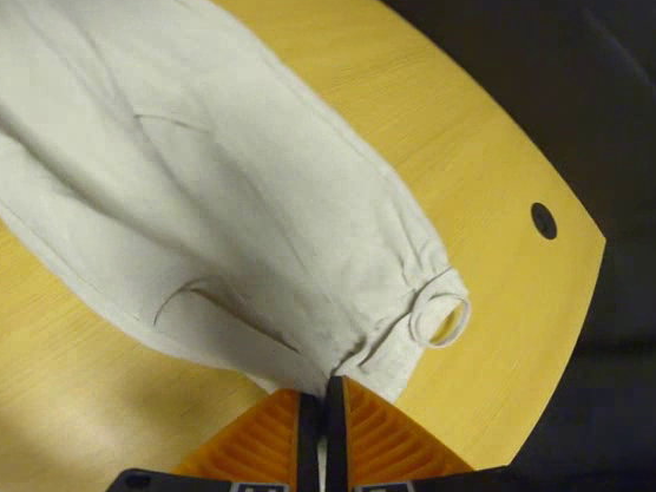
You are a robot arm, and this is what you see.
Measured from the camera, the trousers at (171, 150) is 237 mm away.
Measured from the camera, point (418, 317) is 268 mm away.
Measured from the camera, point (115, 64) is 234 mm away.
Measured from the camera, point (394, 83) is 400 mm away.
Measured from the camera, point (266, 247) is 248 mm away.
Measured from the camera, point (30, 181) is 175 mm away.
